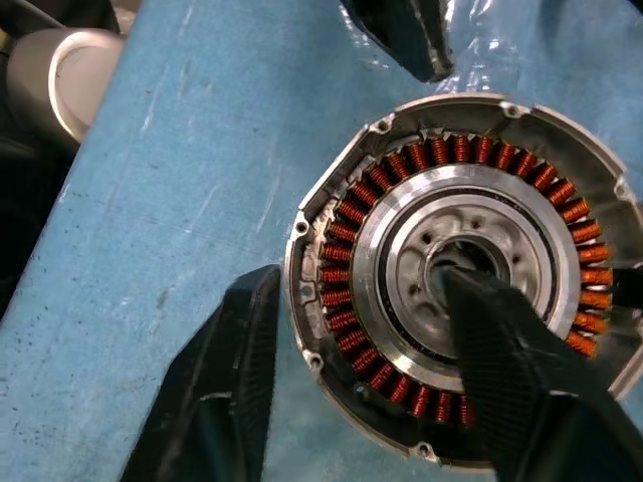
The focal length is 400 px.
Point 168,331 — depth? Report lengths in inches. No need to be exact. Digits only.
5

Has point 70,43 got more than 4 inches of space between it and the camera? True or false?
True

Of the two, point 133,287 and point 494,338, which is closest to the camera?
point 494,338

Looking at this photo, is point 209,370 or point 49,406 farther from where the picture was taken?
point 49,406

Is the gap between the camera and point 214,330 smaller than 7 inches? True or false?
True

